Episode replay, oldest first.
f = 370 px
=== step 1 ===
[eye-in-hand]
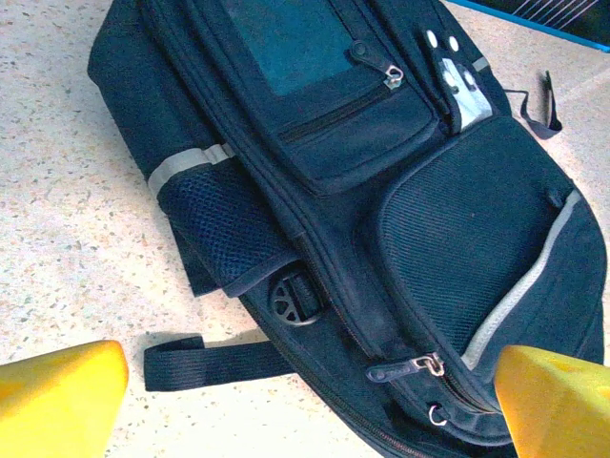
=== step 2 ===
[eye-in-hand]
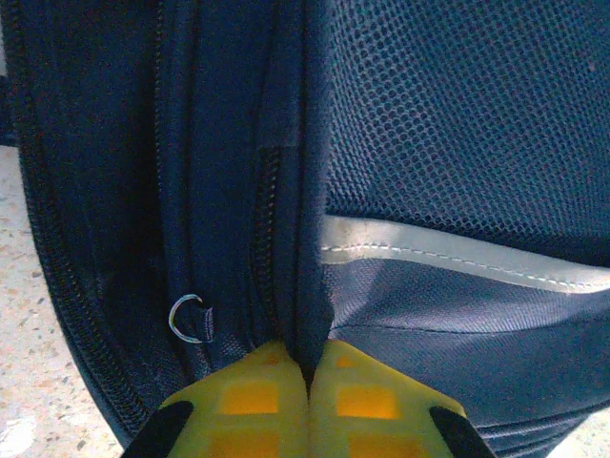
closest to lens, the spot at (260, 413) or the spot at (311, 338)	the spot at (260, 413)
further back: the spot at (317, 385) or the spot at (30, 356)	the spot at (30, 356)
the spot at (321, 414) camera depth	6.1 cm
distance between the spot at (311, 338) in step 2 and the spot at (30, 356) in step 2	14.0 cm
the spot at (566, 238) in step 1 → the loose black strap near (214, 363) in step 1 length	28.1 cm
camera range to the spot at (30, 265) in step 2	15.0 cm
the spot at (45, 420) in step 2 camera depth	16.0 cm
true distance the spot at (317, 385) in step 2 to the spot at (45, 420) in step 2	15.7 cm
